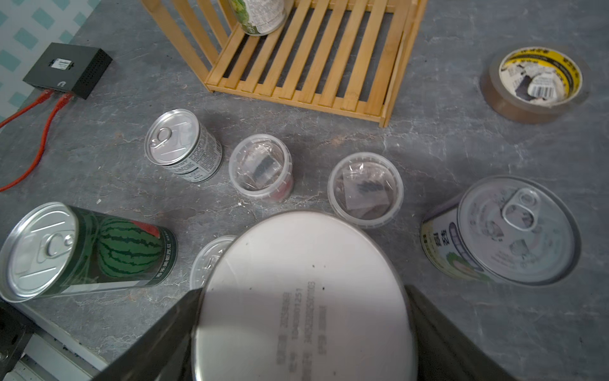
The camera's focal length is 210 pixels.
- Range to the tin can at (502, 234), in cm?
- Along the camera's viewing axis, the tin can at (502, 234) is 16 cm out.
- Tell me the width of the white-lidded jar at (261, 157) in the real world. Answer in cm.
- The true width of the white-lidded jar at (261, 157) is 7 cm.
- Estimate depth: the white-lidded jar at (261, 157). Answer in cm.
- The z-distance from the camera to the white-lidded jar at (261, 157) is 24 cm.
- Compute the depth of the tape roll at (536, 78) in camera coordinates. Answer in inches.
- The distance between the lens and the tape roll at (536, 78) is 10 in.
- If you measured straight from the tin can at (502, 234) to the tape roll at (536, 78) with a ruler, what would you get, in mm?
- The tape roll at (536, 78) lies at a distance from the tin can at (502, 234) of about 225 mm.
